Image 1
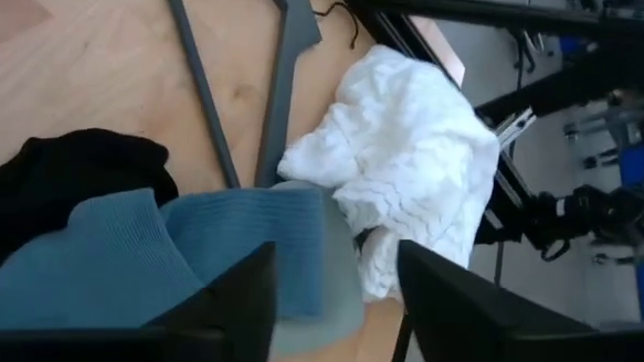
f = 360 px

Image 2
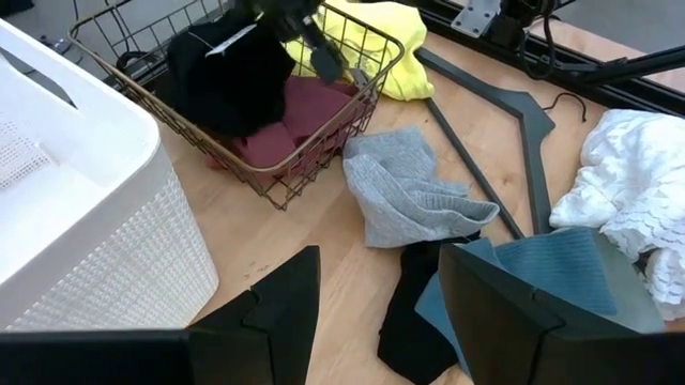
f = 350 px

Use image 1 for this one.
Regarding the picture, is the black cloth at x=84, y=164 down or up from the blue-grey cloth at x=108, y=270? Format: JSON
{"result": "up"}
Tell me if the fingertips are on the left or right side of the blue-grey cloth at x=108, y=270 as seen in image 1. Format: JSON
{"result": "right"}
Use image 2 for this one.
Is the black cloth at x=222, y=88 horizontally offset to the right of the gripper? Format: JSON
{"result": false}
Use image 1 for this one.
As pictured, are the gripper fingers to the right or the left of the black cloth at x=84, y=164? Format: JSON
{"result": "right"}
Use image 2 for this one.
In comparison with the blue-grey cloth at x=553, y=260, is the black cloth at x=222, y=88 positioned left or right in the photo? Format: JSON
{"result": "left"}
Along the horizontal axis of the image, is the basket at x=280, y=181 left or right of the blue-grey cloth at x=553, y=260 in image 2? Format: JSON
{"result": "left"}
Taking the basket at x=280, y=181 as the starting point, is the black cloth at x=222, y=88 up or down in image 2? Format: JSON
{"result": "up"}
